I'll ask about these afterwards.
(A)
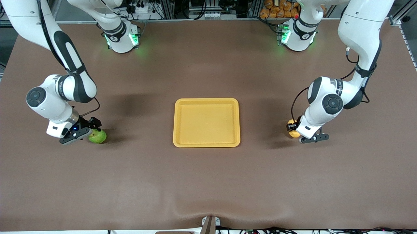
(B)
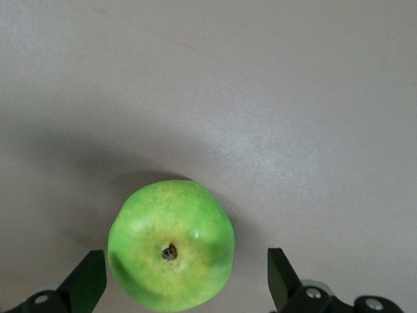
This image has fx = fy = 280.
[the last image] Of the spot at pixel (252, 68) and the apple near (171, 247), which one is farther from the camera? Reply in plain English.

My answer is the spot at pixel (252, 68).

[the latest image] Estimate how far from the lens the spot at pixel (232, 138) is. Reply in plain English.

It's 21.0 centimeters away.

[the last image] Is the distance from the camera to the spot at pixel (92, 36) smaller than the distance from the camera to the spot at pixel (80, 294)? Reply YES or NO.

NO

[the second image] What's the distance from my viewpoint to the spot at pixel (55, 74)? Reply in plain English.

Close to 20.1 centimeters.

